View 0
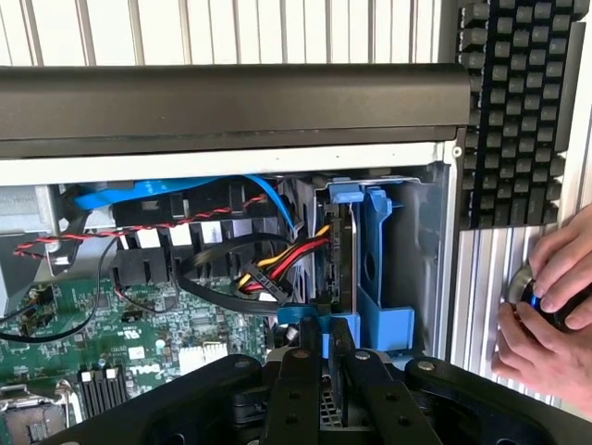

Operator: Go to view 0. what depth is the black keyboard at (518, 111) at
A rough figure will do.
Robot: 33 cm
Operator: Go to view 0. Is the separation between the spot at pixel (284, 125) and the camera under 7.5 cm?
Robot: no
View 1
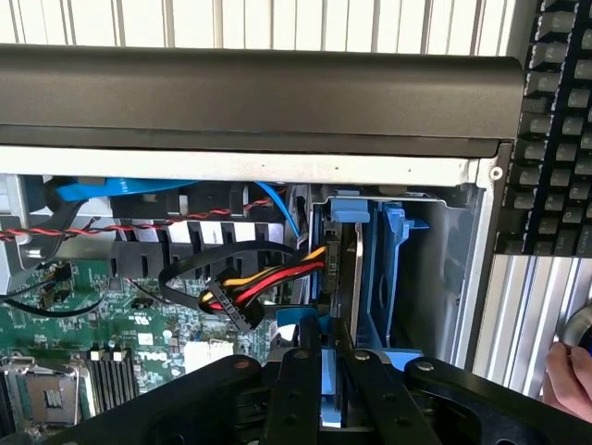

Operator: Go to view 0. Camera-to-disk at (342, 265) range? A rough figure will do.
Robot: 20 cm
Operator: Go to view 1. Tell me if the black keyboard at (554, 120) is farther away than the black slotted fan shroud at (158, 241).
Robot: yes
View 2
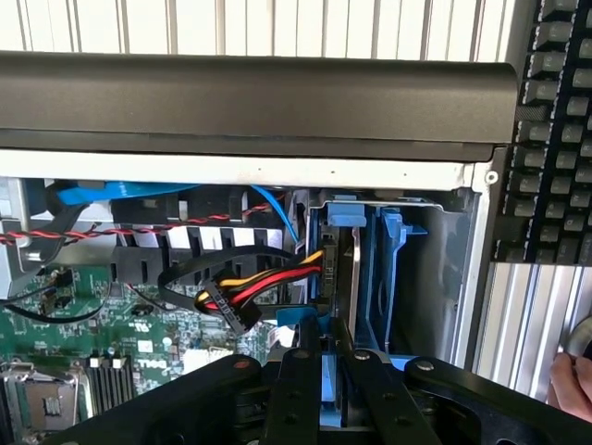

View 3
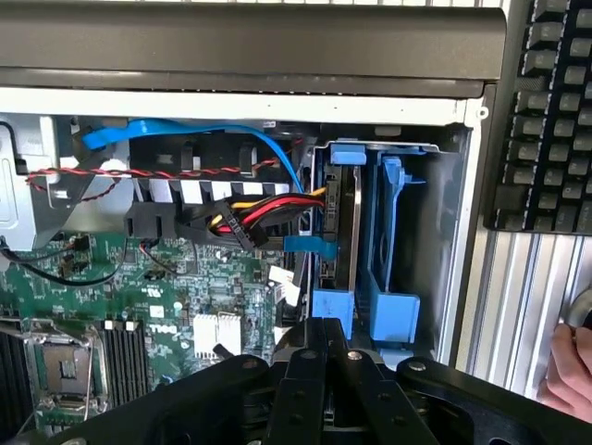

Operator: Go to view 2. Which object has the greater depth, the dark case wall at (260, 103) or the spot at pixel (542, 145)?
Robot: the spot at pixel (542, 145)
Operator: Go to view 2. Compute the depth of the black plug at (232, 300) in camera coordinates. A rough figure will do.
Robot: 14 cm
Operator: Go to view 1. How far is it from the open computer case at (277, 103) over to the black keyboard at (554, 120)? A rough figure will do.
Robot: 24 cm
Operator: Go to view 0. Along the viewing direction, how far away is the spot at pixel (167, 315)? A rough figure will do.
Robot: 34 cm
